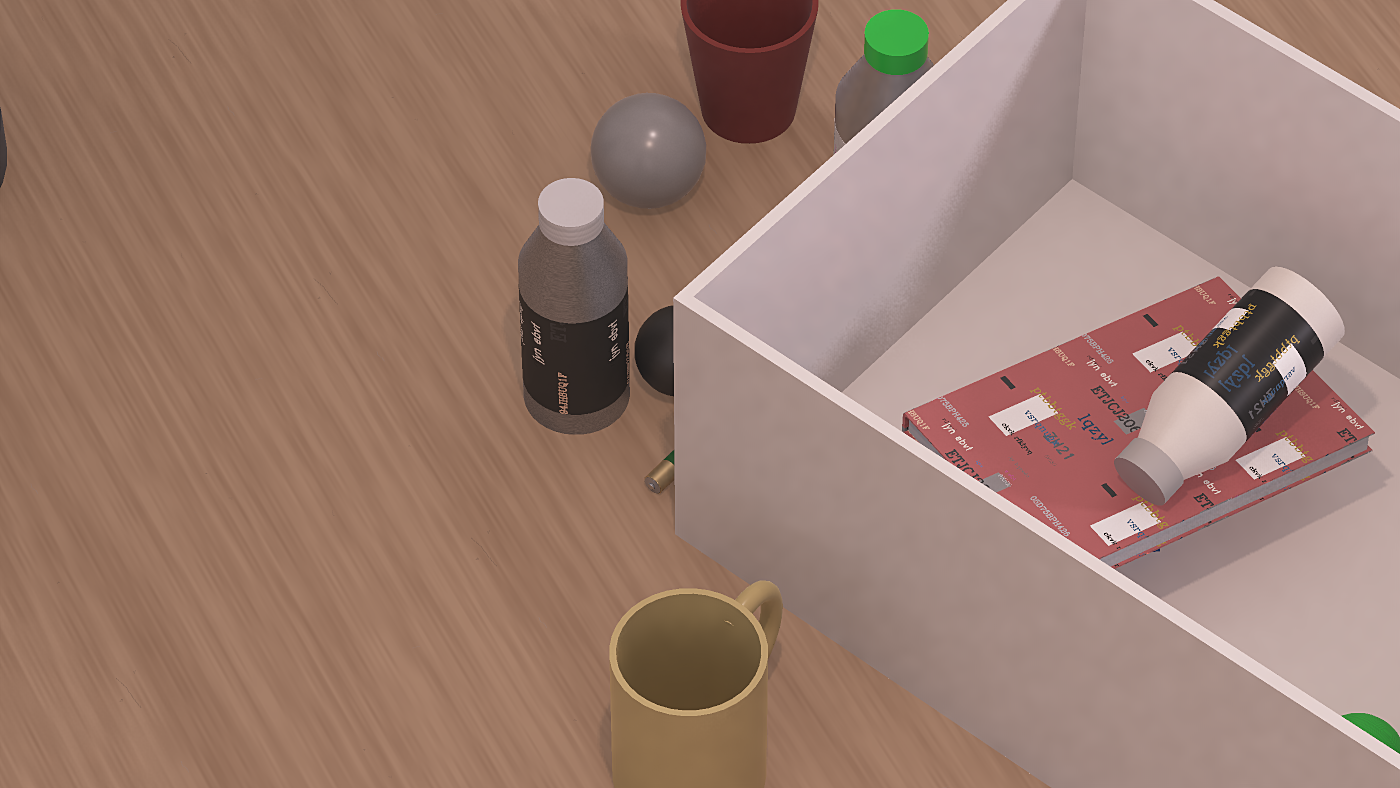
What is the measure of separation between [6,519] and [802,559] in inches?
14.90

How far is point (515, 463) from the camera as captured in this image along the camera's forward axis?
2.437 m

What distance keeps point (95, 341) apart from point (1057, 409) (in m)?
0.470

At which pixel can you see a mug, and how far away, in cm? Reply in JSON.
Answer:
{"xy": [693, 689], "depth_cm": 232.8}

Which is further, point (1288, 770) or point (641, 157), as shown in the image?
point (641, 157)

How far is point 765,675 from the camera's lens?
2.251 meters

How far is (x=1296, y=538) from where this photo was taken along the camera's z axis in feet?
7.886

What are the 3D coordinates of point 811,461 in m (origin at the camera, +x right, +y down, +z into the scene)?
(0.049, 0.030, 2.284)

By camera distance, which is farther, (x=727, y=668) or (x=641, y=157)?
(x=641, y=157)

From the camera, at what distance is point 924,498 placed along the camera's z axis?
223.8 centimetres

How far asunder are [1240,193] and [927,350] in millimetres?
167

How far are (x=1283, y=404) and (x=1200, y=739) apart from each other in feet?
0.759

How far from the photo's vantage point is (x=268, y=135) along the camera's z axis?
256.9cm

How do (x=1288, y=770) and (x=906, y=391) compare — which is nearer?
(x=1288, y=770)

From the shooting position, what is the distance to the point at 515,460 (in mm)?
2438

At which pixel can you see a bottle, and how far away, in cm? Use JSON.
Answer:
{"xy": [574, 313], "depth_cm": 237.9}

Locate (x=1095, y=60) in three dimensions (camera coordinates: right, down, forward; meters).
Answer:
(0.190, -0.160, 2.473)

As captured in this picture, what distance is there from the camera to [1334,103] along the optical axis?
7.771 ft

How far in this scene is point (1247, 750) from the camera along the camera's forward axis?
2.187m
